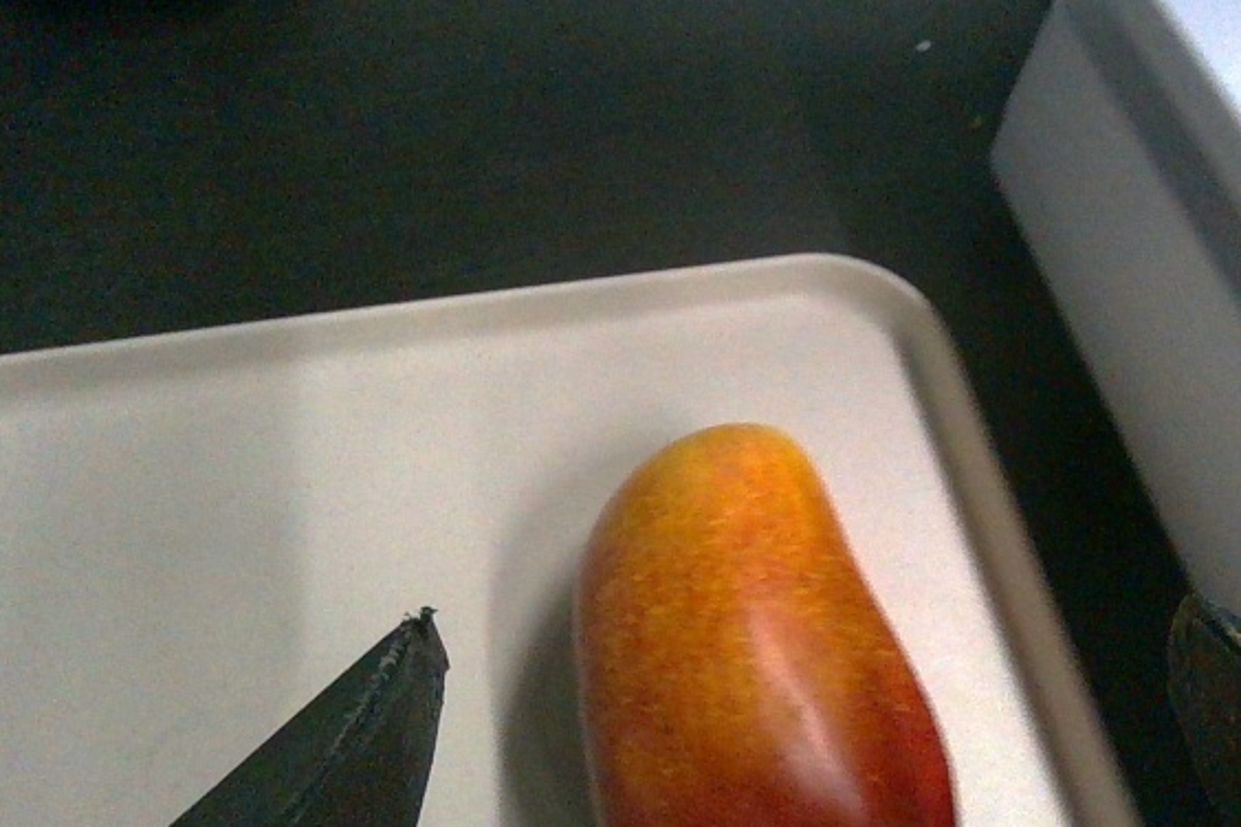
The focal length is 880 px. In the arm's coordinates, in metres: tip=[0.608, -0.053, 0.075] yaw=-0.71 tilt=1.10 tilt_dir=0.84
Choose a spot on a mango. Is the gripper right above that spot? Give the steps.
Mango: at (758, 720)
Going straight down, the gripper lands at: (777, 733)
Error right in the image ≈ -0.003 m
Error up in the image ≈ 0.002 m
Image right, in the arm's axes = (cos(yaw), sin(yaw)) = (cos(-0.71), sin(-0.71)) = (0.758, -0.652)
Image up, in the arm's axes = (-sin(yaw), cos(yaw)) = (0.652, 0.758)
Move = error right × image right + error up × image up = -0.003 × (0.758, -0.652) + 0.002 × (0.652, 0.758) = (-0.001, 0.003) m
Target = tip + move = (0.608, -0.053) + (-0.001, 0.003) = (0.607, -0.050) m
Length of the move = √((-0.001)² + 0.003²) = 0.003 m
Lined up (within 0.02 m)? 0.003 < 0.02, so yes
